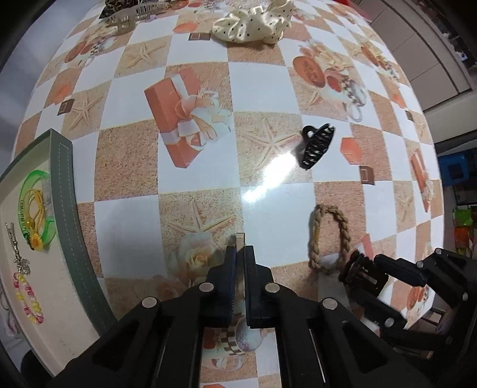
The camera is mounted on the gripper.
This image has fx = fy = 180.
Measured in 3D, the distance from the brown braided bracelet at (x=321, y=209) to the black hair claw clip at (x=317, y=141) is 6 cm.
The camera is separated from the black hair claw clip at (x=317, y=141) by 13 cm.
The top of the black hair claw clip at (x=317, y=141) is 3 cm above the work surface.
